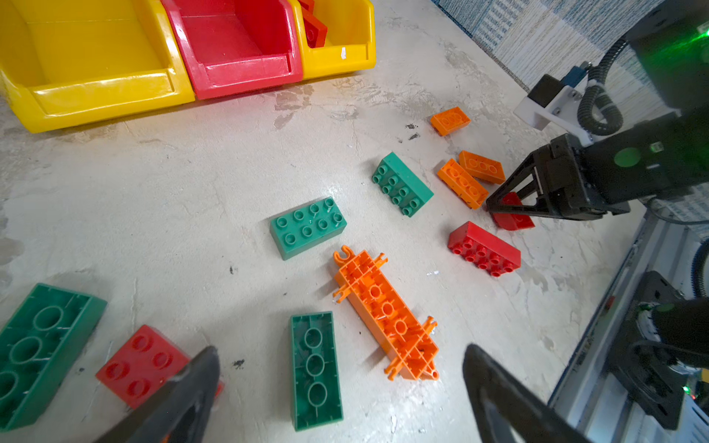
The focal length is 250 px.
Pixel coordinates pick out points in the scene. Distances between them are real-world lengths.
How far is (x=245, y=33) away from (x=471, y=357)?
16.69 inches

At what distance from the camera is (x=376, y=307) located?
8.39 inches

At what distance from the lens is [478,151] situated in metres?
0.378

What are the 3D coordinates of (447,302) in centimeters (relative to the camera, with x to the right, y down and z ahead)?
(10.6, 8.3, 24.7)

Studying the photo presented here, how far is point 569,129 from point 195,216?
38.5 cm

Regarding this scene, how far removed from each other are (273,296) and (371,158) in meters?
0.190

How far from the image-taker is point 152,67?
276 mm

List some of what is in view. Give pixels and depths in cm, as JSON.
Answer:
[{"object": "long orange plate", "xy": [383, 314], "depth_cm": 20.2}, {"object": "upturned green brick", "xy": [314, 368], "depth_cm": 17.5}]

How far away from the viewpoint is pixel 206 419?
0.084m

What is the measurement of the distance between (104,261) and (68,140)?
0.387 feet

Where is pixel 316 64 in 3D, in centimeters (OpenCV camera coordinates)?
(-2.9, -17.0, 30.2)

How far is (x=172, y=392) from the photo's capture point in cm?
6.9

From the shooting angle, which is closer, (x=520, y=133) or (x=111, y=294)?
(x=111, y=294)

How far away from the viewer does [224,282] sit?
201mm

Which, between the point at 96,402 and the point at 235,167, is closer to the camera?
the point at 96,402

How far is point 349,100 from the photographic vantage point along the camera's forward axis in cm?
34.8

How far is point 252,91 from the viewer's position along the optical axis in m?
0.304

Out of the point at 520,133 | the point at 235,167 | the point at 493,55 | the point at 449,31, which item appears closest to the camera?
the point at 235,167
